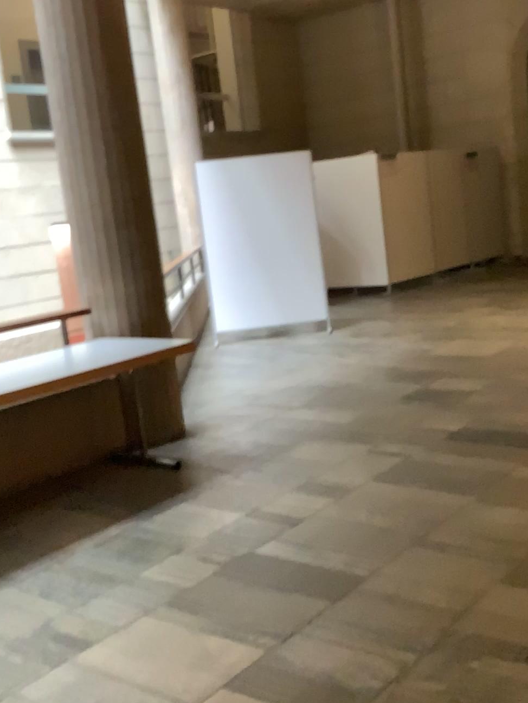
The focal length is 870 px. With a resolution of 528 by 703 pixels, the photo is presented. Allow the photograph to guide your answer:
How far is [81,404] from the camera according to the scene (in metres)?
4.94

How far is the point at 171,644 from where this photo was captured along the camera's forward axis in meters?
3.01

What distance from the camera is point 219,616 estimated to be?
317 centimetres

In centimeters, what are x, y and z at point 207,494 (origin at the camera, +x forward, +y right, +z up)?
(449, -29, -73)

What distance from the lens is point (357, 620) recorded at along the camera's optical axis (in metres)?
3.00

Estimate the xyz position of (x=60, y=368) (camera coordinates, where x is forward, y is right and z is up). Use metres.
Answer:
(4.57, -1.04, -0.09)

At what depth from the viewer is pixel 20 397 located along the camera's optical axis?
416 centimetres

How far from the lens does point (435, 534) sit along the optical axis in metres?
3.63

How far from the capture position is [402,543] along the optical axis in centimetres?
360

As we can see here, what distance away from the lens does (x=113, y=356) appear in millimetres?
4733

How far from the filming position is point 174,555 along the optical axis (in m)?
3.78
